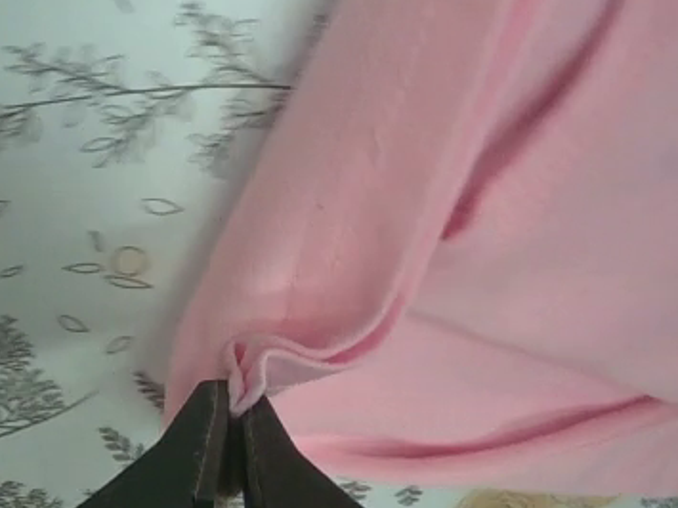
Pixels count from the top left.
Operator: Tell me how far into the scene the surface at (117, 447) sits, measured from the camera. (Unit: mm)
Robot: 179
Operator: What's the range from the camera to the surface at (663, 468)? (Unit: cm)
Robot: 25.8
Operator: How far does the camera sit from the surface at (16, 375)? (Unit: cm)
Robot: 15.9
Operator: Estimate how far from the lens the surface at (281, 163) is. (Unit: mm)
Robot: 155
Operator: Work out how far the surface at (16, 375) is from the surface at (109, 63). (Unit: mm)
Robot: 72
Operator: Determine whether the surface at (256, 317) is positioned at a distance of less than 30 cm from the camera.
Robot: Yes
